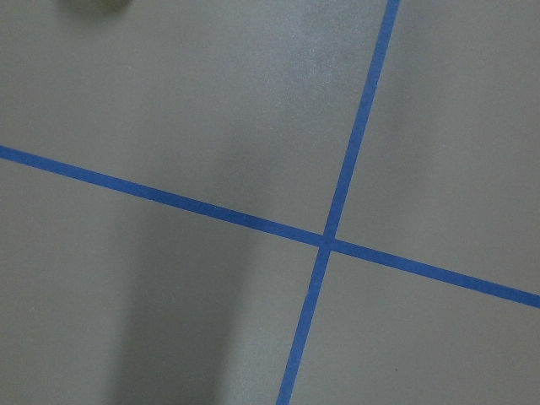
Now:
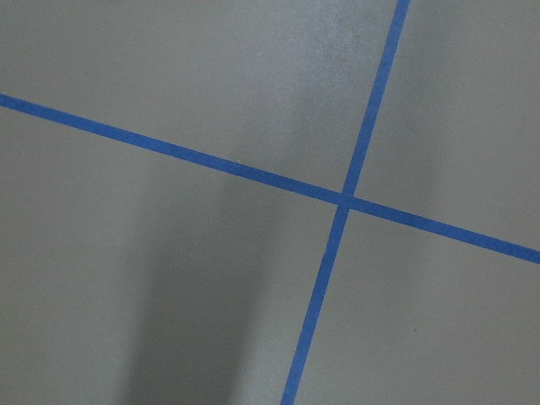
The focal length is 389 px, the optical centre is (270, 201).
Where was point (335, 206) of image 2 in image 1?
[316, 247]
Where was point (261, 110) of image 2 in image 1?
[241, 153]
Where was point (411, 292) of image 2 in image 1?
[392, 332]
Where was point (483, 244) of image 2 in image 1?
[462, 283]
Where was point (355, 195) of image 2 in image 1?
[336, 237]
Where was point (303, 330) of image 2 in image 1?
[286, 372]
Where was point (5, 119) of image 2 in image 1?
out of view
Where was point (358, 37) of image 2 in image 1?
[337, 76]
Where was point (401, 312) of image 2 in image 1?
[382, 352]
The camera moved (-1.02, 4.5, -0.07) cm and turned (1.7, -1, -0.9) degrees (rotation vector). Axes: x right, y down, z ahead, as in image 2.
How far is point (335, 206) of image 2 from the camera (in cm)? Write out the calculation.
Match in image 1: (316, 247)
Lens distortion: small
With the camera's turn undone = (316, 247) rotated by (-1.7, 1, 0.9) degrees = (322, 260)
Shift in y = 260 - 206 = 54 px
Pixels from centre = 260 - 201 = 59 px
Depth = (focal length · move down - pixels from centre · move ahead) / shift = (389 · 4.5 - 59 · (-0.07)) / 54 = (1750.5 - (-4.13)) / 54 = 1754.63 / 54 = 32.5 cm
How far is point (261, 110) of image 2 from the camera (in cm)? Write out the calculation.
Match in image 1: (241, 153)
Lens distortion: small
With the camera's turn undone = (241, 153) rotated by (-1.7, 1, 0.9) degrees = (249, 164)
Shift in y = 164 - 110 = 54 px
Pixels from centre = 164 - 201 = -37 px
Depth = (focal length · move down - pixels from centre · move ahead) / shift = (389 · 4.5 - (-37) · (-0.07)) / 54 = (1750.5 - 2.59) / 54 = 1747.91 / 54 = 32.4 cm
